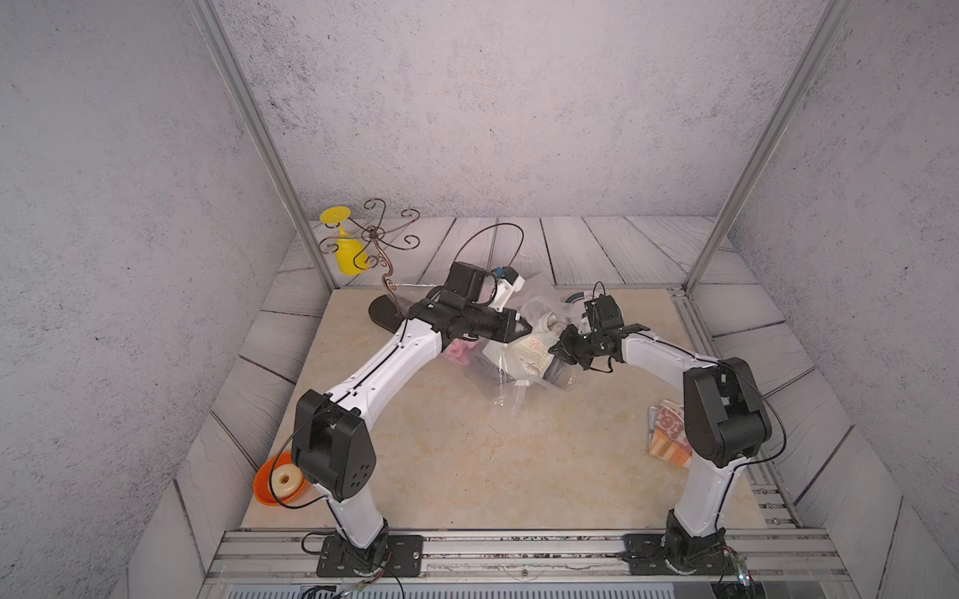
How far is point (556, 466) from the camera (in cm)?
86.8
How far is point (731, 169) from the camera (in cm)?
97.0
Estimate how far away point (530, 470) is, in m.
0.856
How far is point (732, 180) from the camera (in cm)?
99.2
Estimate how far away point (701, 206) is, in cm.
105.3
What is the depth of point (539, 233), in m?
1.126
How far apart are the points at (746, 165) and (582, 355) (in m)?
0.646
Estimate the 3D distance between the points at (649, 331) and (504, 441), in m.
0.426
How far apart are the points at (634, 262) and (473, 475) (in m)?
0.815
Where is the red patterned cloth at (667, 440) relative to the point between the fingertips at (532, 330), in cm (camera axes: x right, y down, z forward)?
32.1, 25.7, 8.2
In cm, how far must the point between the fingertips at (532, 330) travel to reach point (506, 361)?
9.6
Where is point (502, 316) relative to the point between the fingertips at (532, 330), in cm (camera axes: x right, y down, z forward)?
-6.5, -3.1, -7.4
